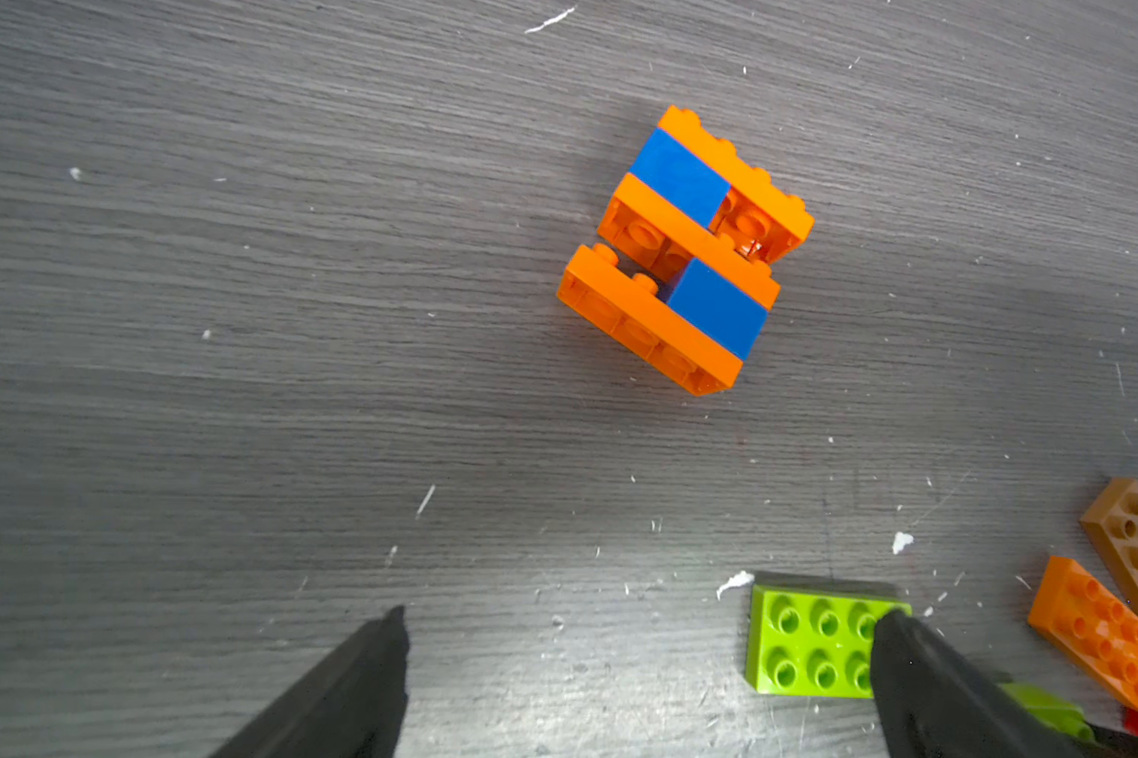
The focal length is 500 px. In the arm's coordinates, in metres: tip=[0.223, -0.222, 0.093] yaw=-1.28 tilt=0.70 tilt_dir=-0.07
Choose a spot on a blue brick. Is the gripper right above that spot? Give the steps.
Blue brick: pixel (671, 169)
Where the gripper would land: (560, 570)
Gap right in the image: about 0.028 m
Gap up in the image: about 0.123 m
Image right, in the arm's axes = (cos(yaw), sin(yaw)) = (cos(-1.28), sin(-1.28)) = (0.287, -0.958)
Image up, in the arm's axes = (-sin(yaw), cos(yaw)) = (0.958, 0.287)
Move = gap right * image right + gap up * image up = 0.028 * (0.287, -0.958) + 0.123 * (0.958, 0.287) = (0.126, 0.008) m
New position = tip + move = (0.223, -0.222) + (0.126, 0.008) = (0.349, -0.214) m
Length of the move = sqrt(0.126^2 + 0.008^2) = 0.126 m
Lined up (within 0.02 m)? 0.126 >= 0.02, so no
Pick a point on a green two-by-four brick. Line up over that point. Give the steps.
Green two-by-four brick: pixel (811, 630)
Where the gripper would land: (560, 570)
Gap right in the image: about 0.089 m
Gap up in the image: about -0.023 m
Image right, in the arm's axes = (cos(yaw), sin(yaw)) = (cos(-1.28), sin(-1.28)) = (0.287, -0.958)
Image up, in the arm's axes = (-sin(yaw), cos(yaw)) = (0.958, 0.287)
Move = gap right * image right + gap up * image up = 0.089 * (0.287, -0.958) + (-0.023) * (0.958, 0.287) = (0.004, -0.092) m
New position = tip + move = (0.223, -0.222) + (0.004, -0.092) = (0.227, -0.314) m
Length of the move = sqrt(0.004^2 + (-0.092)^2) = 0.092 m
Already lined up (within 0.02 m)? 0.092 >= 0.02, so no
